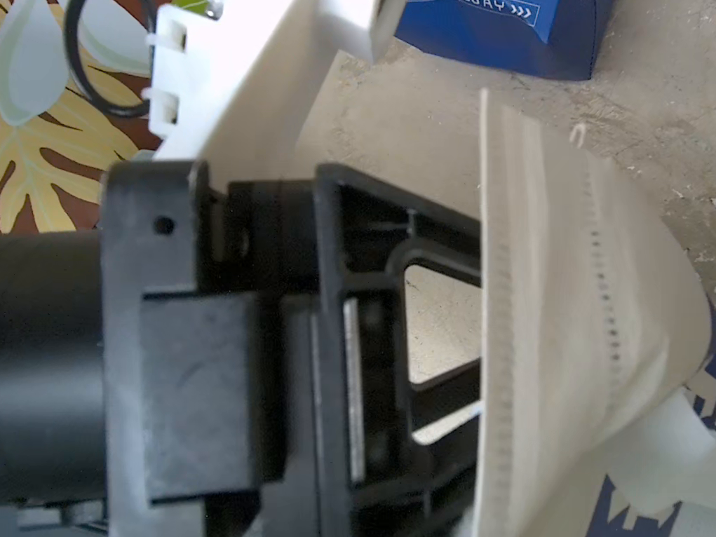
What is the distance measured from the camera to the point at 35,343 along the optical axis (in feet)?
0.335

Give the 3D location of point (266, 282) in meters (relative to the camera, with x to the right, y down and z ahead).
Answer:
(-0.016, 0.002, 0.096)

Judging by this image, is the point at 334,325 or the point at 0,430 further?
the point at 0,430

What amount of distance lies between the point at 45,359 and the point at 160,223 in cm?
4.3

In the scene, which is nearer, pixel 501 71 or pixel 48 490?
pixel 48 490

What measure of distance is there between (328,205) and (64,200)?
64.1 centimetres

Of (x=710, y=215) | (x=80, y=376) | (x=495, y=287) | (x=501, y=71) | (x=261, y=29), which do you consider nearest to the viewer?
(x=495, y=287)

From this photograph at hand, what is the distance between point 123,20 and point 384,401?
60.6 cm

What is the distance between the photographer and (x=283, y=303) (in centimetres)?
8.3

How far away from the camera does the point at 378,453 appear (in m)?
0.084

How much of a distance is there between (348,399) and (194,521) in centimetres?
2.6

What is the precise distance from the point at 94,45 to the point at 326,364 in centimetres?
60.0

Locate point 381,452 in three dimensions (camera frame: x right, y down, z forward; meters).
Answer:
(0.005, 0.030, 0.084)

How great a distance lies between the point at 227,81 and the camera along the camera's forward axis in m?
0.126

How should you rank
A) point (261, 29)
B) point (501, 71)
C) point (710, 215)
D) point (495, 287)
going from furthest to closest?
point (501, 71) → point (710, 215) → point (261, 29) → point (495, 287)

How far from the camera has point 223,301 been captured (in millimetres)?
78

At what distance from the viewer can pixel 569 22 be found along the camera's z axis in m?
0.319

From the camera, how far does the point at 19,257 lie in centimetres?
11.4

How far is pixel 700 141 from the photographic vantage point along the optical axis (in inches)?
12.73

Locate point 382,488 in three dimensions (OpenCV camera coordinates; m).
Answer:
(0.005, 0.035, 0.081)

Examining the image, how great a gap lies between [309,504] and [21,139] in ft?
2.024

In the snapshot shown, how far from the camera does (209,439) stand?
0.076 m
